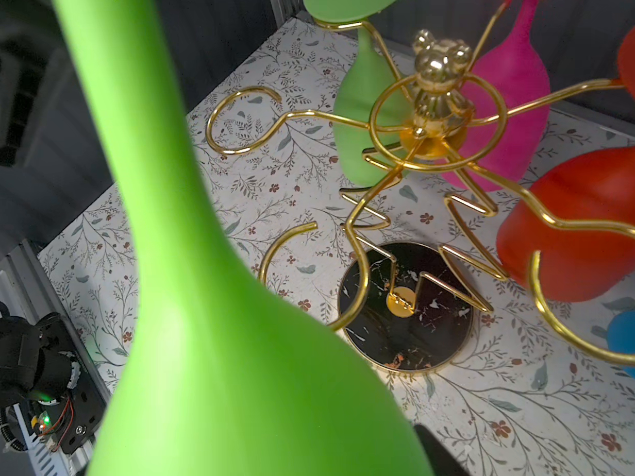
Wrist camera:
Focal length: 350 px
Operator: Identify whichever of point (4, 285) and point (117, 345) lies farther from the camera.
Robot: point (4, 285)
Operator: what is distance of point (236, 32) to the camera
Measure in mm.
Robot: 759 mm
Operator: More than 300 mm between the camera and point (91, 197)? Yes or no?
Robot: yes
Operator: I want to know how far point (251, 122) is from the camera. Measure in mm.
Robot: 647 mm
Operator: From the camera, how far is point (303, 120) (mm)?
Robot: 625 mm
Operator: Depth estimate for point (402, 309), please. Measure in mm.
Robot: 425 mm
